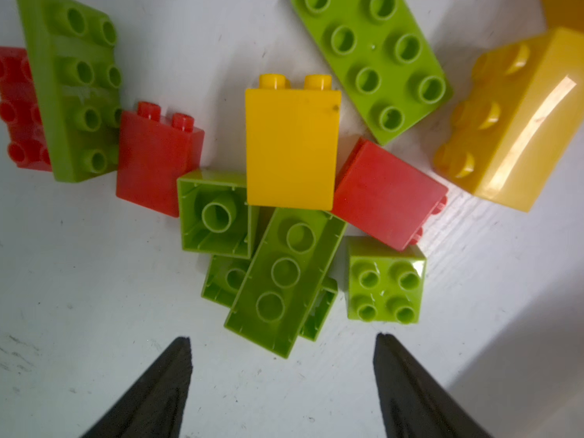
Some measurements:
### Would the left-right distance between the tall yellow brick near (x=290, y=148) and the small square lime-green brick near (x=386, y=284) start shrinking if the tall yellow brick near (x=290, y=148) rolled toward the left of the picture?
no

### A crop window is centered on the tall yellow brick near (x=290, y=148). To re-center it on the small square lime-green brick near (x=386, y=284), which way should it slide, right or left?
right

